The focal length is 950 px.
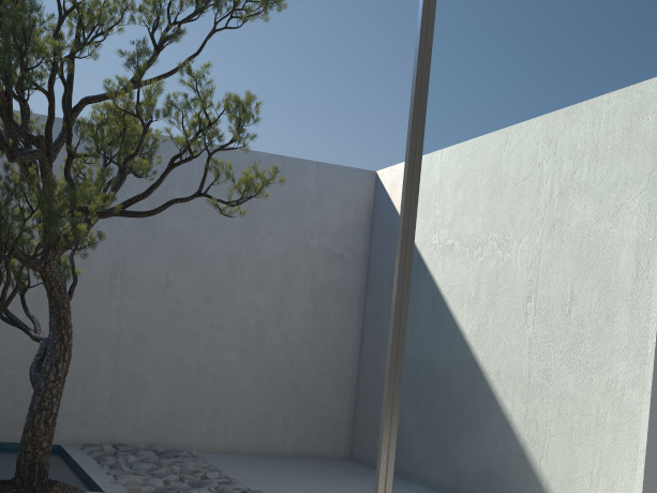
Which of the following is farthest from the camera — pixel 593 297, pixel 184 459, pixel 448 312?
pixel 184 459

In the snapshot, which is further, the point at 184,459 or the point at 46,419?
the point at 184,459

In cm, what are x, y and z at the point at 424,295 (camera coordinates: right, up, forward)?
(27, -14, 267)

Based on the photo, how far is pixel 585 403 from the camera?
285 cm

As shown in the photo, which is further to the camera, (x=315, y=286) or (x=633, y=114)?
(x=315, y=286)

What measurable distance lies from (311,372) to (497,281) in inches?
242

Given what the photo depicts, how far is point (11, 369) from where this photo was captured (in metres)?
7.76

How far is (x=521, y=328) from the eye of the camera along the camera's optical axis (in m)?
2.79

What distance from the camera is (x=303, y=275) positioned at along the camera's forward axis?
28.9 ft

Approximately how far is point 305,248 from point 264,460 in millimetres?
2007

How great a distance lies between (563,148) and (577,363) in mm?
643

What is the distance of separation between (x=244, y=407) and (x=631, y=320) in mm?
5947

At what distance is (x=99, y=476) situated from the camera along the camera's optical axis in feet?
20.7

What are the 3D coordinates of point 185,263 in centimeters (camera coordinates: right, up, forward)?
(-126, -15, 840)

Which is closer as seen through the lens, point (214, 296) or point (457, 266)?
point (457, 266)

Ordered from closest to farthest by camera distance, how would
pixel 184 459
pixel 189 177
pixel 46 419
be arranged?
pixel 46 419
pixel 184 459
pixel 189 177

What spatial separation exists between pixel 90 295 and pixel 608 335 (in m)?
5.91

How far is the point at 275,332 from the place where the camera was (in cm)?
867

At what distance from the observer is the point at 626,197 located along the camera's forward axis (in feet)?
9.70

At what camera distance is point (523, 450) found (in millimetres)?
2763

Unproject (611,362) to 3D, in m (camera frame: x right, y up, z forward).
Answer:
(0.86, -0.36, 2.90)

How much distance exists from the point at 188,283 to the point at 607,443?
5.91m

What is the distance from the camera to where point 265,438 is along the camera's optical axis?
8559mm
